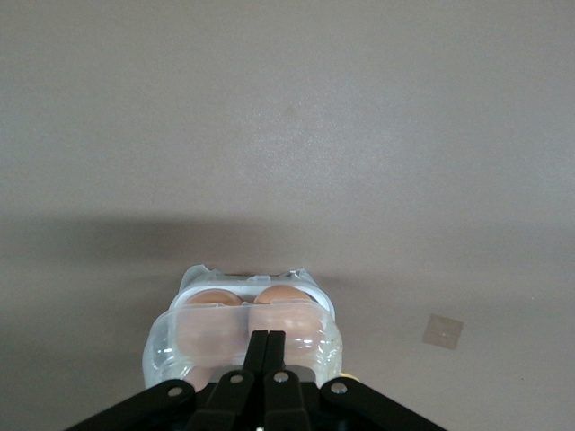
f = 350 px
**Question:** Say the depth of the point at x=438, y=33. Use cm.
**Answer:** Depth: 24.5 cm.

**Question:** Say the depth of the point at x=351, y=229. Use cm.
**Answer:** Depth: 25.0 cm.

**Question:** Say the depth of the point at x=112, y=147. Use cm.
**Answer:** Depth: 22.3 cm.

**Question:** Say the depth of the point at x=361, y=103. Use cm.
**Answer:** Depth: 24.2 cm.

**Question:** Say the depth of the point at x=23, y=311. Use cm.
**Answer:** Depth: 22.5 cm.

